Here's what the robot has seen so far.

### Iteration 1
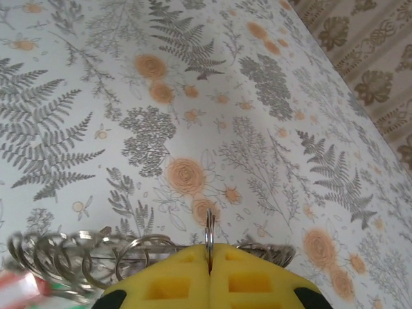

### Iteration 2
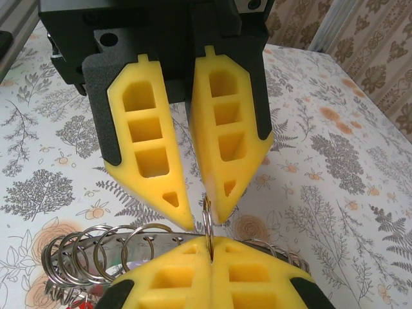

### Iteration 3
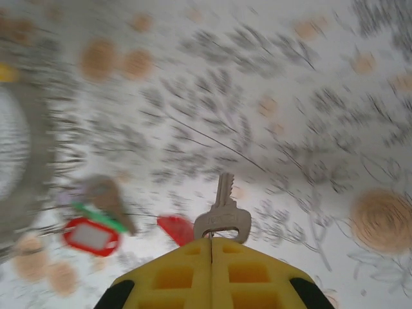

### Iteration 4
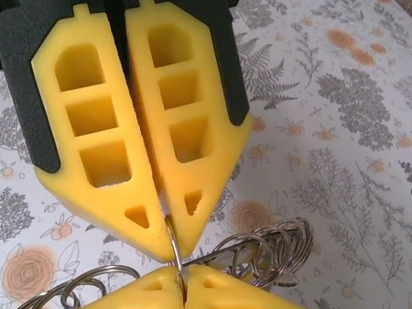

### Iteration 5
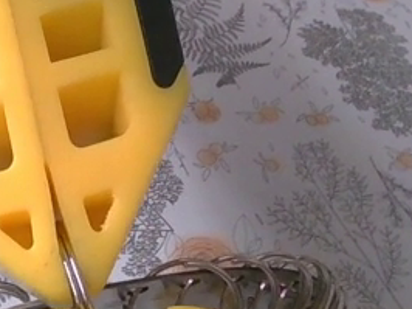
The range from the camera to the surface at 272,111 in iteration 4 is 417 mm.
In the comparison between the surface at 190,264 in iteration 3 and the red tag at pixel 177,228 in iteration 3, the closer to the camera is the surface at 190,264 in iteration 3.
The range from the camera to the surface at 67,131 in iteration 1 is 250 mm.
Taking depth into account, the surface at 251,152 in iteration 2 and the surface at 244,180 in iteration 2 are 11 mm apart.
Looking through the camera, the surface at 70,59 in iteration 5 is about 94 mm away.
